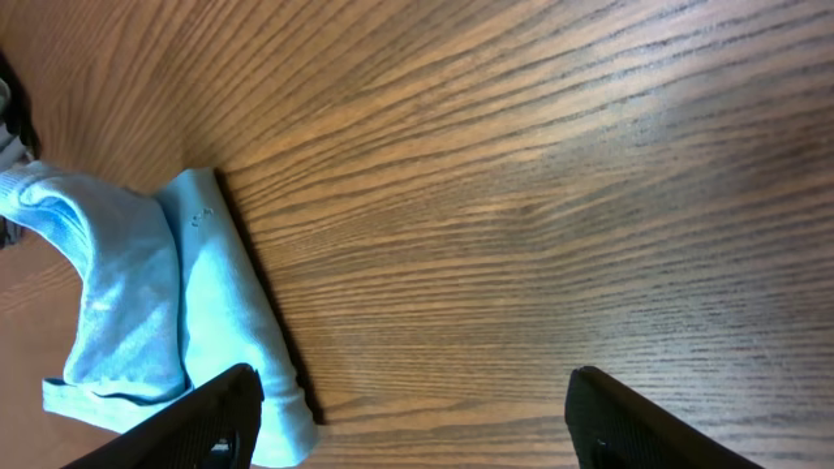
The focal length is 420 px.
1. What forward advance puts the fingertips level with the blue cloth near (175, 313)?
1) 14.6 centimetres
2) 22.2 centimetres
1) 14.6 centimetres
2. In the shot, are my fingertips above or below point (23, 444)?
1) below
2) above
2) above
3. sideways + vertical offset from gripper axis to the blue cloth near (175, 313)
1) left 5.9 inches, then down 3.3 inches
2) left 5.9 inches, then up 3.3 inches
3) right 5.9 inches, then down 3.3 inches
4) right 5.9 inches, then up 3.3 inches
1) left 5.9 inches, then down 3.3 inches
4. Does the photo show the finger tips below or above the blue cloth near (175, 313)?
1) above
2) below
2) below
